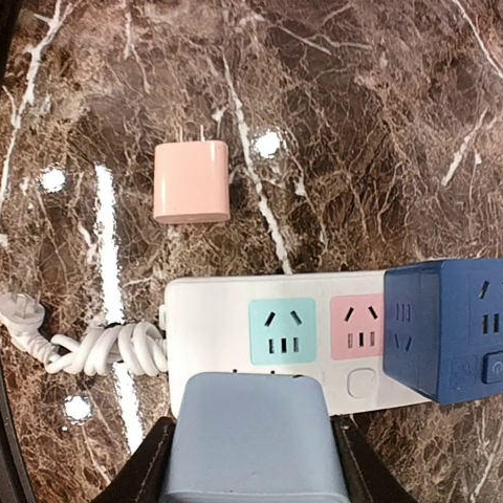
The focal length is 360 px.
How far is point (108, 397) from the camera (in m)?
0.203
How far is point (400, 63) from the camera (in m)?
0.228
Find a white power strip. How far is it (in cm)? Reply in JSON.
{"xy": [206, 314], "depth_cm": 17.9}
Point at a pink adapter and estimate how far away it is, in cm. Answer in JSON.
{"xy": [191, 168], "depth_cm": 18.9}
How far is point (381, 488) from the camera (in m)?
0.061
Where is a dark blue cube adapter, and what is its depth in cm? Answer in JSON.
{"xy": [460, 316], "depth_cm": 12.3}
